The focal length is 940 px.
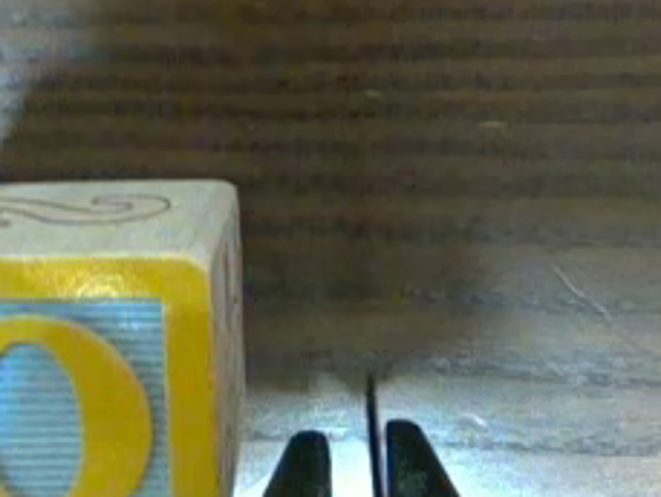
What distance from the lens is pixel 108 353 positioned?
7.8 centimetres

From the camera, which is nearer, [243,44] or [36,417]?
[36,417]

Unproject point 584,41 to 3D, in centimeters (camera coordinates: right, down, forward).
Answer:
(2.8, -2.3, 10.2)

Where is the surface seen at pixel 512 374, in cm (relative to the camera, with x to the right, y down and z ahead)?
(2.1, 1.5, 11.1)

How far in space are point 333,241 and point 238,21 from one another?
0.027m

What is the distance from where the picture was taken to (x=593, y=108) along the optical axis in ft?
0.340

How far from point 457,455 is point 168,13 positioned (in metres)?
0.061

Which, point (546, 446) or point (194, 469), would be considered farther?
point (546, 446)

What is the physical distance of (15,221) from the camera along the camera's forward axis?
8.8cm

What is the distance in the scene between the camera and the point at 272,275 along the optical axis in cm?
10.8

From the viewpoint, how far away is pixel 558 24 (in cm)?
10.1

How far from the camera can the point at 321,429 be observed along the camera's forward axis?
0.113m

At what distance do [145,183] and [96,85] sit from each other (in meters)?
0.012

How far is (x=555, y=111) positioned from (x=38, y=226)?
0.185 feet

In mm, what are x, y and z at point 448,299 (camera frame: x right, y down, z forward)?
(14, 6, 109)

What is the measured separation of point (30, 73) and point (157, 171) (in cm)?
1.7

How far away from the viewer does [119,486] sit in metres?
0.081

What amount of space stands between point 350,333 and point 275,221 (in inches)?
0.62

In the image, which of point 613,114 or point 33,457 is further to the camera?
point 613,114

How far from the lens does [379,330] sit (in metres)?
0.110

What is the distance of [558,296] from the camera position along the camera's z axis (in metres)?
0.109
